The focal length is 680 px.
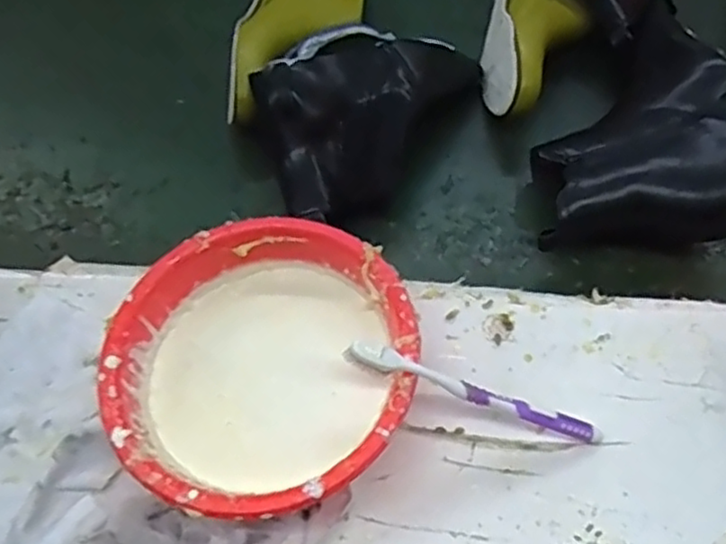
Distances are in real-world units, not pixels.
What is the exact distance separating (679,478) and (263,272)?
31.6 cm

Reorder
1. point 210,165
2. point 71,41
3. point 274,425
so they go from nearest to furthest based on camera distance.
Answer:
point 274,425 → point 210,165 → point 71,41

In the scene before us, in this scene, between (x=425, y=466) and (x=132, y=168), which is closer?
(x=425, y=466)

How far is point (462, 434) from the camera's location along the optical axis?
1.506ft

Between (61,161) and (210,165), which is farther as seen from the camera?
(61,161)

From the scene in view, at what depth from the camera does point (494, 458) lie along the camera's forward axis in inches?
17.77

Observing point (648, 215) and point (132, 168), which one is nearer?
point (648, 215)

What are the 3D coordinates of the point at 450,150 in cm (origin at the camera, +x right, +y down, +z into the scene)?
(8.3, -11.6, 64.0)

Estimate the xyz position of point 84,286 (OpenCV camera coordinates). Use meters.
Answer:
(-0.216, 0.011, 0.547)

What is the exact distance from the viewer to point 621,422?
0.454 meters

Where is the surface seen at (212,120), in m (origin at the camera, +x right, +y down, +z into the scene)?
(-0.137, -0.139, 0.637)

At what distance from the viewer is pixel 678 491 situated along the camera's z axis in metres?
0.429

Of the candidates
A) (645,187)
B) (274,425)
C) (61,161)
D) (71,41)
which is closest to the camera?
(274,425)

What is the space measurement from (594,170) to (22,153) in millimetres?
557

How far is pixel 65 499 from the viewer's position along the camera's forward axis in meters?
0.457

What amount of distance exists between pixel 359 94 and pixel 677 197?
274mm

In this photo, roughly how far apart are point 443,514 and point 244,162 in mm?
348

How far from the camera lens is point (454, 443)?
457 mm

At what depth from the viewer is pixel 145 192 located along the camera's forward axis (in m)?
0.644

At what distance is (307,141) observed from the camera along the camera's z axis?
566mm

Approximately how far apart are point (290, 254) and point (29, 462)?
22.5 cm

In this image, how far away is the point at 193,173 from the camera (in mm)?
628

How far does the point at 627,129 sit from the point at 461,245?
0.172m
